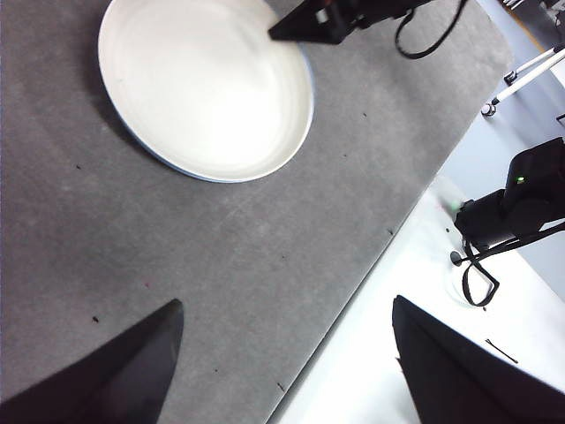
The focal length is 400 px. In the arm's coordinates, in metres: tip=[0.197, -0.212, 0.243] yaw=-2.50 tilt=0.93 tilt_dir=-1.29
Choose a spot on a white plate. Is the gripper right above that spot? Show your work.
White plate: pixel (214, 96)
Spot straight below the gripper: (164, 378)
Error right in the image ≈ 0.008 m
Error up in the image ≈ 0.267 m
Image right, in the arm's axes = (cos(yaw), sin(yaw)) = (cos(-2.50), sin(-2.50)) = (-0.801, -0.598)
Image up, in the arm's axes = (-sin(yaw), cos(yaw)) = (0.598, -0.801)
Move = error right · image right + error up · image up = 0.008 · (-0.801, -0.598) + 0.267 · (0.598, -0.801) = (0.153, -0.219) m
Target = tip + move = (0.197, -0.212) + (0.153, -0.219) = (0.350, -0.431) m
Distance to move = √(0.153² + (-0.219)²) = 0.267 m
Lined up (within 0.02 m)? 0.267 ≥ 0.02, so no
